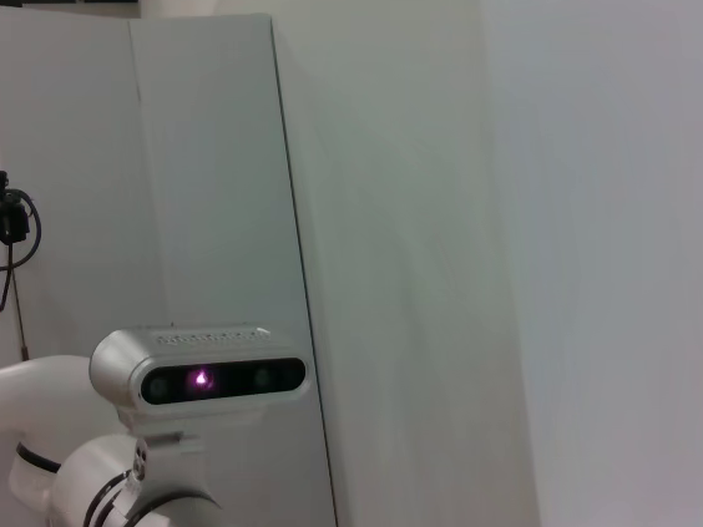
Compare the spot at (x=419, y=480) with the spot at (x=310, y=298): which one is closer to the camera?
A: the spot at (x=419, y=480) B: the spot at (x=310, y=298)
A
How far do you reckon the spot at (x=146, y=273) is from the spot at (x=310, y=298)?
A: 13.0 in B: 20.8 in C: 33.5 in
A
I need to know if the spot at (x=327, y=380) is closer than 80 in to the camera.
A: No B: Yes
B
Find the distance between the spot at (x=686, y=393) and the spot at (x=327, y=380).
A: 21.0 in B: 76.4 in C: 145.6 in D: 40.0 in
D
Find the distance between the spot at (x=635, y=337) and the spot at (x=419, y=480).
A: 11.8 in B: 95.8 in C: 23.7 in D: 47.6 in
C
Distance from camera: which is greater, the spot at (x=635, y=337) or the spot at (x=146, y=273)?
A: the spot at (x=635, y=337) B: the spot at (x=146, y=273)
B
